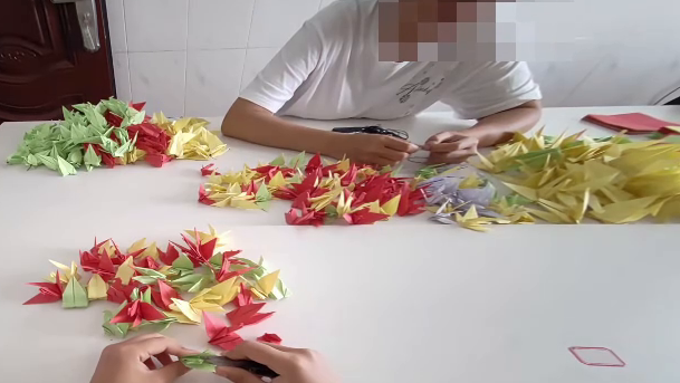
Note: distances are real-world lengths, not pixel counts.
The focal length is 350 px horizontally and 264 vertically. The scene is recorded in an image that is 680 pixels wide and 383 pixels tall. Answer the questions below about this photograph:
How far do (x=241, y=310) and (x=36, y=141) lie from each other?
0.707 metres

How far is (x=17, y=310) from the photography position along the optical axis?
0.265 metres

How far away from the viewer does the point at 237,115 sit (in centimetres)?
87.1

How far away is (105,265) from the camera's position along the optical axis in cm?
35.2

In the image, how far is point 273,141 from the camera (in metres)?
0.841

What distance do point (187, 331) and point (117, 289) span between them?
0.320 ft

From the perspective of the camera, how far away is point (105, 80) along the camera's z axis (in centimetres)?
154.1

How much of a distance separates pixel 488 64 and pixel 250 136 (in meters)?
0.480

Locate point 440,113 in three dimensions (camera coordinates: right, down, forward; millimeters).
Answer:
(204, -230, 1188)

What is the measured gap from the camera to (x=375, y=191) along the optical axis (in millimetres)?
654

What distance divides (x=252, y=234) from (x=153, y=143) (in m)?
0.353

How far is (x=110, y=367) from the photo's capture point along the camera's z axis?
206mm

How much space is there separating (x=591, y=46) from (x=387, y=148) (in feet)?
7.032

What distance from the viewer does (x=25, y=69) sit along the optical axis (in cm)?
133.6

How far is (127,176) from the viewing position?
2.082ft

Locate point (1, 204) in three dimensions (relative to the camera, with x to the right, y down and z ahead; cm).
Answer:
(-52.8, -1.2, 45.4)

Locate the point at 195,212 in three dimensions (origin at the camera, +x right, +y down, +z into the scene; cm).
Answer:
(-20.6, 2.7, 56.1)
